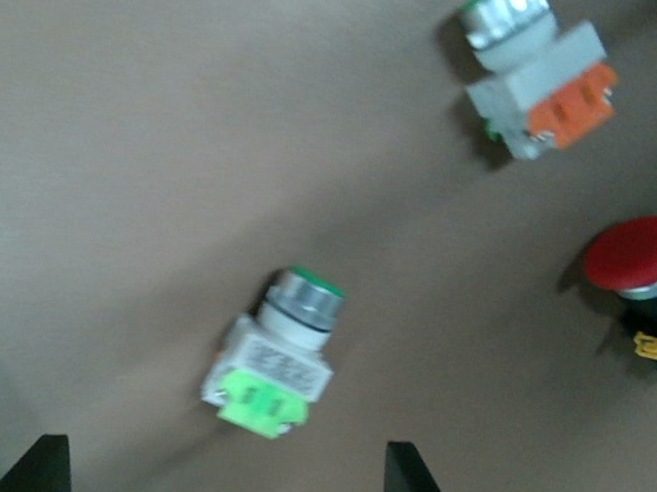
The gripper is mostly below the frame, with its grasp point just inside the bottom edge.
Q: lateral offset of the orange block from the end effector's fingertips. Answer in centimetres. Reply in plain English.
That's 12.5 cm to the right.
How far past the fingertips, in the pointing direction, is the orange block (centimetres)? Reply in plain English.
Roughly 3.9 cm.
